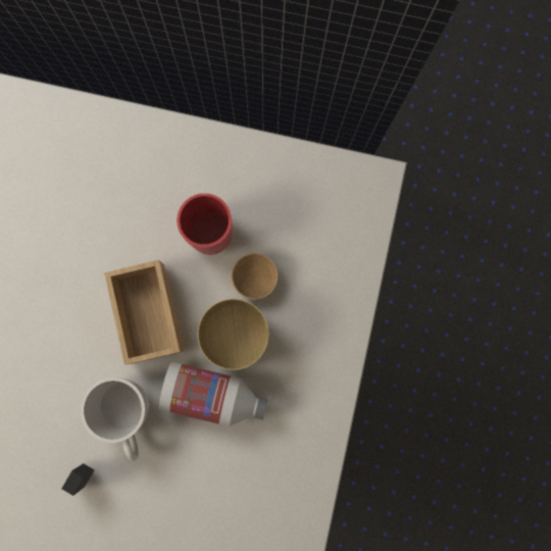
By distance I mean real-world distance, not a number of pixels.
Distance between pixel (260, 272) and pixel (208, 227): 10 cm
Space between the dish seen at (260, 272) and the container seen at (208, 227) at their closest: 3 cm
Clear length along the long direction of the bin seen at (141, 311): 12 cm
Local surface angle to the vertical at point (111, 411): 90°
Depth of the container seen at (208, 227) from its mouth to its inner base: 10 cm
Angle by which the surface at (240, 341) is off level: 0°
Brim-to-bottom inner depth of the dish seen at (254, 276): 3 cm
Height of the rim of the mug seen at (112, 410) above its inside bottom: 8 cm
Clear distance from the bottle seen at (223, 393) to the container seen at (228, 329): 1 cm
